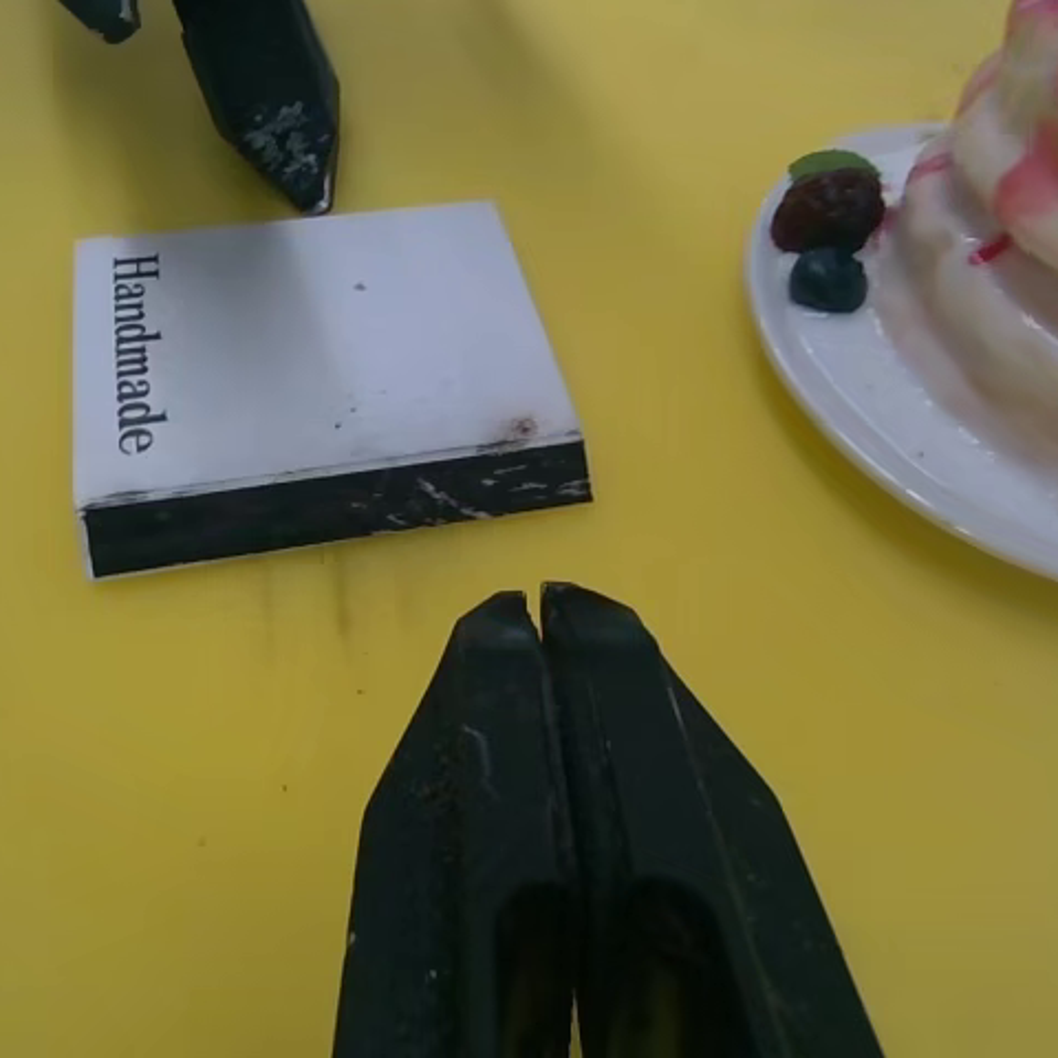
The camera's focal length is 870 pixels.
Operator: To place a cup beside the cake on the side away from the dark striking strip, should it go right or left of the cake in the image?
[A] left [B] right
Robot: B
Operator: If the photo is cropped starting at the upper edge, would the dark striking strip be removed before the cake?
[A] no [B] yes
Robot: A
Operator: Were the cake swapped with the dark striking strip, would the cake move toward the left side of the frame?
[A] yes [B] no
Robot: A
